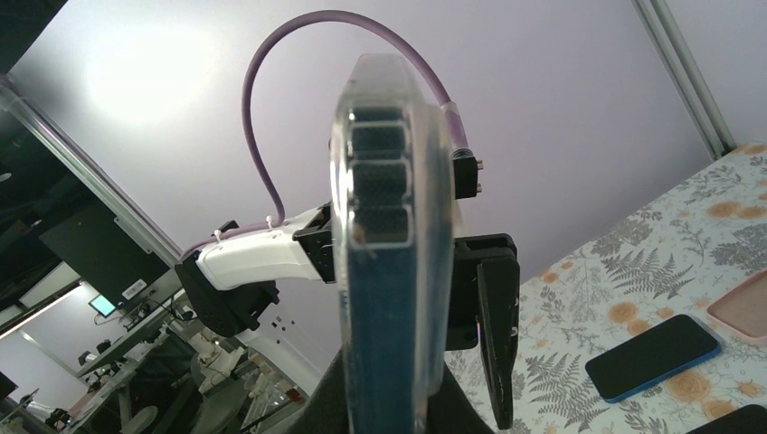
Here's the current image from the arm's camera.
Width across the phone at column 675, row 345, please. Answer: 67 mm
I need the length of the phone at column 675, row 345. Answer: 148 mm
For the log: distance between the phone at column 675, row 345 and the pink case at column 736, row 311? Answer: 82 mm
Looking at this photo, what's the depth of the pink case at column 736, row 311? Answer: 469 mm
